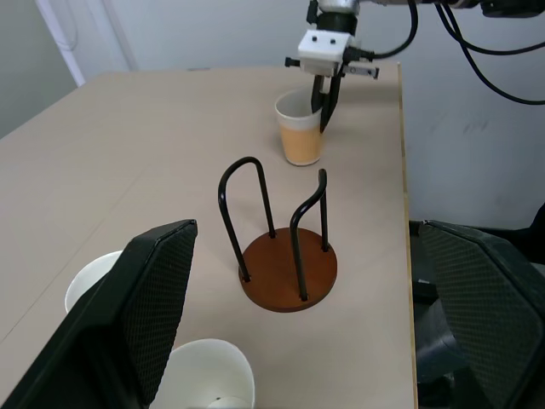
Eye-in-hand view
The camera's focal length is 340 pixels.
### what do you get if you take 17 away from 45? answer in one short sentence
taking 17 away from 45 leaves 28.

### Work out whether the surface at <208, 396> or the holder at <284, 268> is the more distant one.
holder at <284, 268>

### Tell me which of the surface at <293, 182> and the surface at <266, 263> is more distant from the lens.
surface at <293, 182>

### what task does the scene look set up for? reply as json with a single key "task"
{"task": "moving cups around on a table, maybe onto a rack"}

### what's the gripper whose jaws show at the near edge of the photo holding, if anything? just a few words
nothing, its jaws are open

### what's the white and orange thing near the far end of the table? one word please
cup

